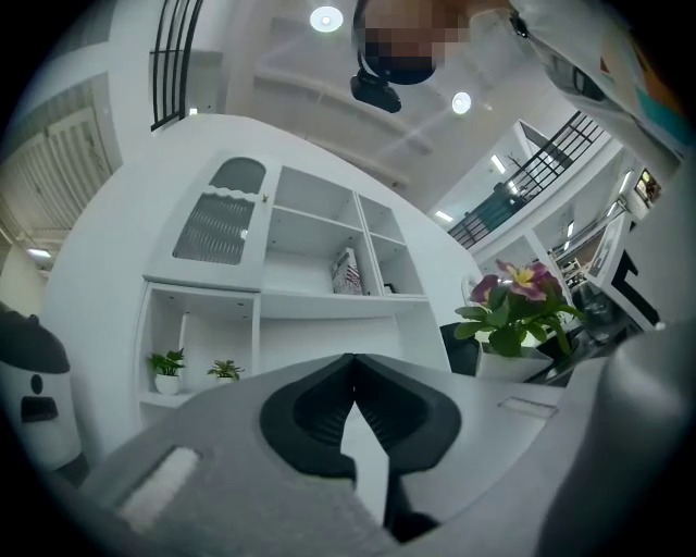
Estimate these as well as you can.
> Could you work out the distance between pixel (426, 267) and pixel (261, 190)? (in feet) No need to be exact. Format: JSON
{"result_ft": 4}
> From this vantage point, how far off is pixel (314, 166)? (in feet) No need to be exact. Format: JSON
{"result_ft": 4}
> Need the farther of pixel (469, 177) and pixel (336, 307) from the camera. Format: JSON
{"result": "pixel (469, 177)"}
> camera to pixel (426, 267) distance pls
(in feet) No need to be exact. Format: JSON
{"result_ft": 4}
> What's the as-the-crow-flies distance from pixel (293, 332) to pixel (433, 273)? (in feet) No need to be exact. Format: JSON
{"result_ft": 4}
